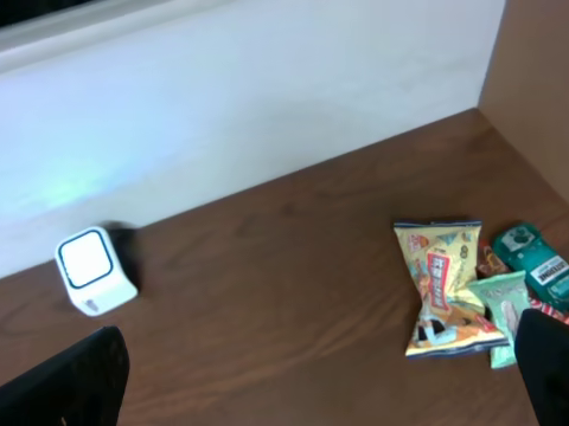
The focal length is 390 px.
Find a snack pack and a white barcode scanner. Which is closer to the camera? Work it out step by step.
Snack pack: pixel (454, 331), depth: about 52.7 cm
White barcode scanner: pixel (98, 284), depth: about 59.9 cm
Depths: 52.7 < 59.9
Closer: snack pack
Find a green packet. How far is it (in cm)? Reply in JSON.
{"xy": [499, 290], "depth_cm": 55.8}
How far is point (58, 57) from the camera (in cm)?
45.9
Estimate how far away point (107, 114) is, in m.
0.53
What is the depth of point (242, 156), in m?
0.68
